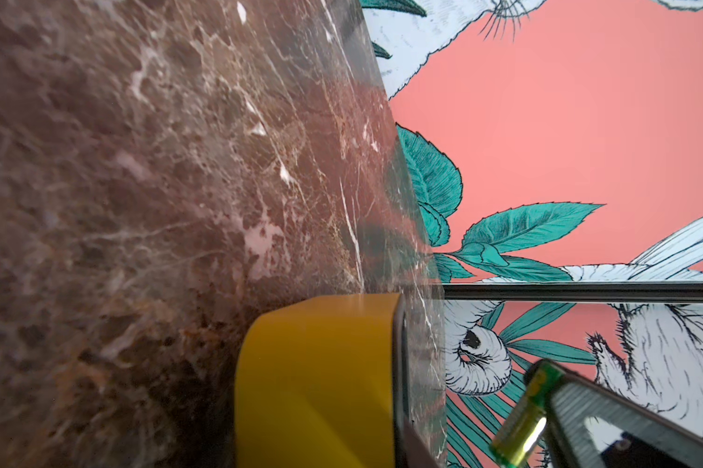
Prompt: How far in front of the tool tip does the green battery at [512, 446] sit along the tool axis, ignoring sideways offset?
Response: Looks like 0.024m.

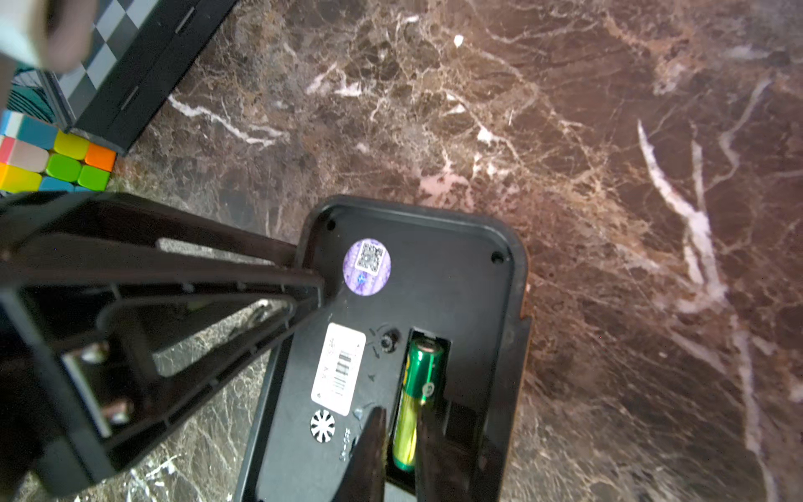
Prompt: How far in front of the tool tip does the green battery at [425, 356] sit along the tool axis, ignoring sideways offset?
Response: Looks like 0.017m.

